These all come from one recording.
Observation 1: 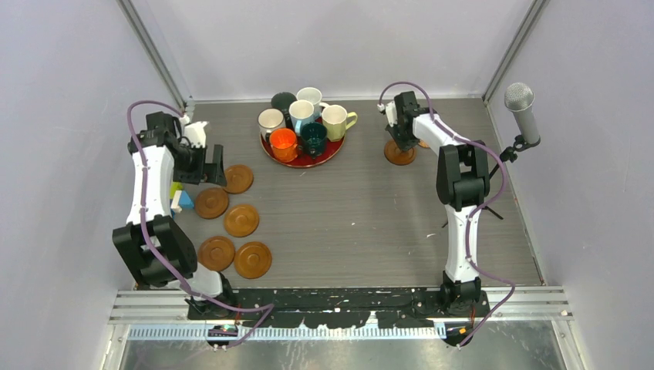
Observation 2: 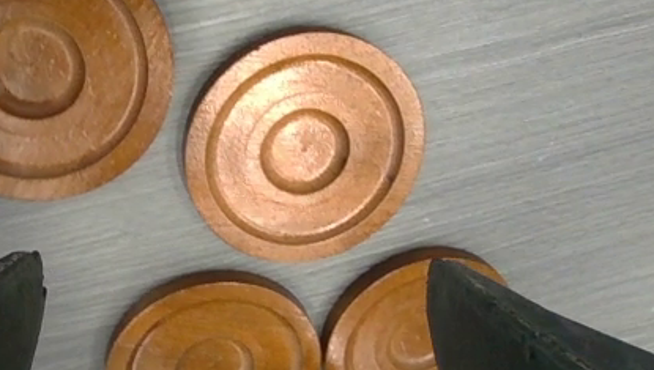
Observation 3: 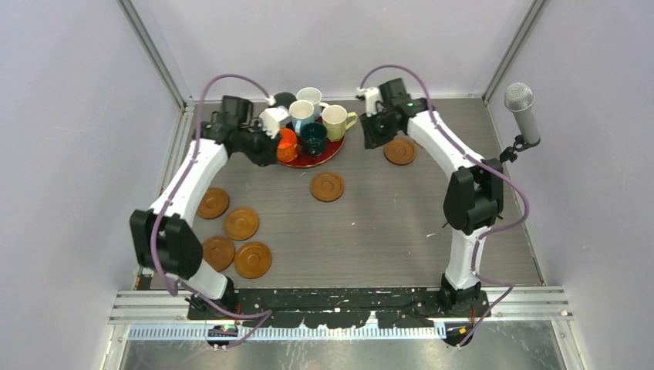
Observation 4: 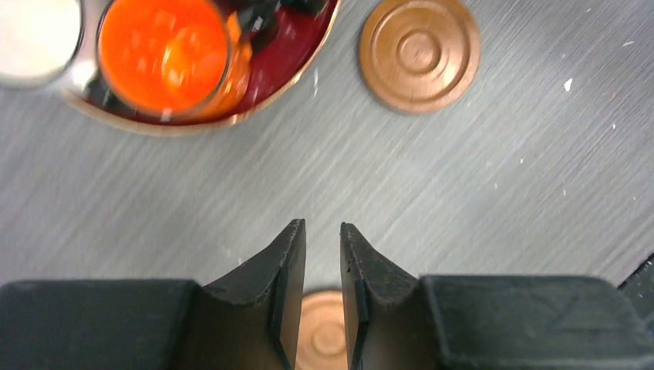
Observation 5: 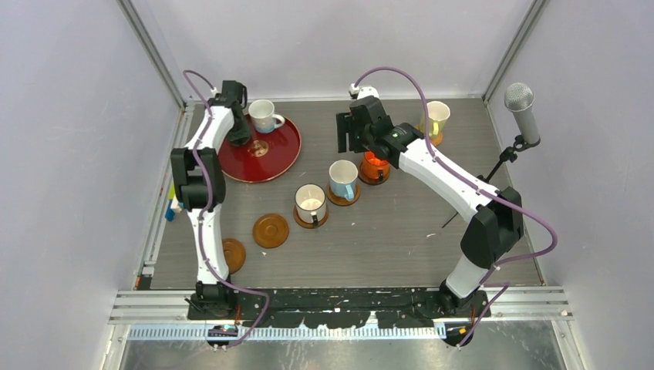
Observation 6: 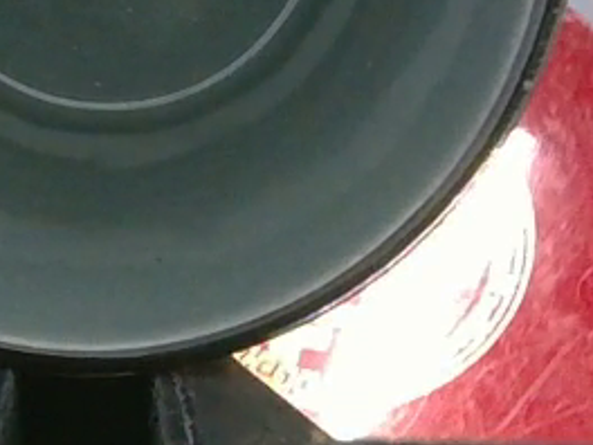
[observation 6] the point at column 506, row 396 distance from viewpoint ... 21.9 centimeters
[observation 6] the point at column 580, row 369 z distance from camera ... 21.8 centimeters
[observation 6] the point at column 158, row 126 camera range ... 12.4 centimeters
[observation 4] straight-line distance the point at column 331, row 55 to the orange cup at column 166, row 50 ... 14.2 centimeters
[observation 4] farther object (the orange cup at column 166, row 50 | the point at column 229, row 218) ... the point at column 229, row 218
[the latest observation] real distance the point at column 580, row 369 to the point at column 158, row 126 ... 12.8 centimeters
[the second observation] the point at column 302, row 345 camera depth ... 34.8 centimeters
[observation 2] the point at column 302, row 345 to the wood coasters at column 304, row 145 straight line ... 10.8 centimeters
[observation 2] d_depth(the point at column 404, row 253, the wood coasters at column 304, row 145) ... 4.9 centimeters
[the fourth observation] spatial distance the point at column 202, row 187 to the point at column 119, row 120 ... 9.1 centimeters
